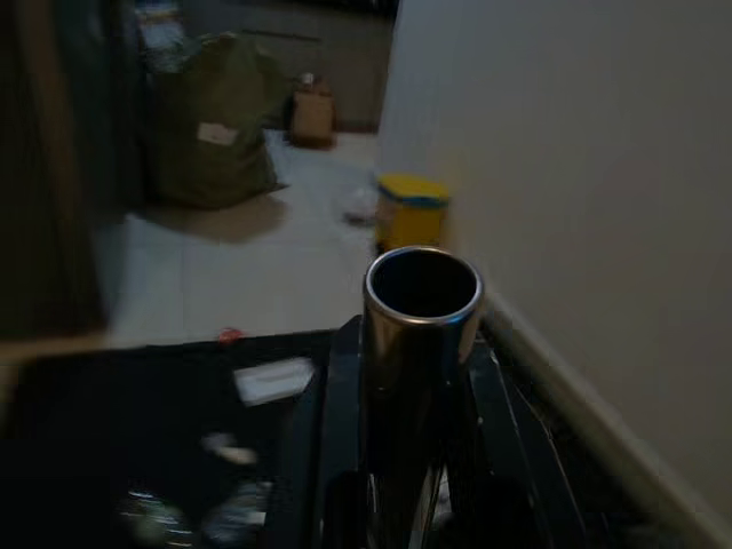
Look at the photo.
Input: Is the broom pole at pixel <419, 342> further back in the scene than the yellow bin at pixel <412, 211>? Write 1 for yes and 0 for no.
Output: 0
